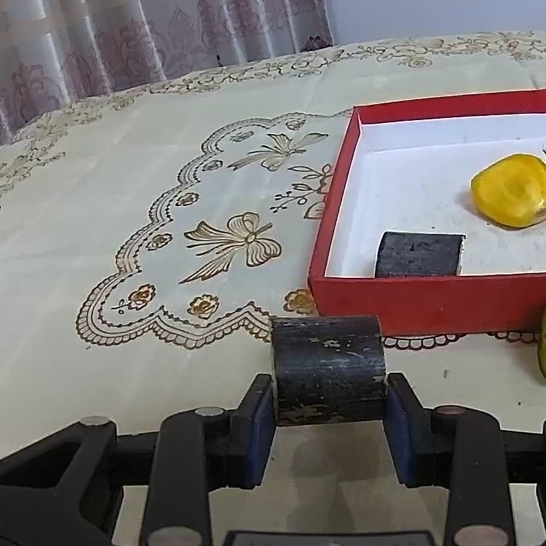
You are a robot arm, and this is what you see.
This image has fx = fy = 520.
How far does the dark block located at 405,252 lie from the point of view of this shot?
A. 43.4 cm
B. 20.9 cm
B
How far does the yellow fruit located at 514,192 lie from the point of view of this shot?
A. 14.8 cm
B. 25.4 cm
B
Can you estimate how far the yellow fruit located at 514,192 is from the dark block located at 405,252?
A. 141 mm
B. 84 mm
B
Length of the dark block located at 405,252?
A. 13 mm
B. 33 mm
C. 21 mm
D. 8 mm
B
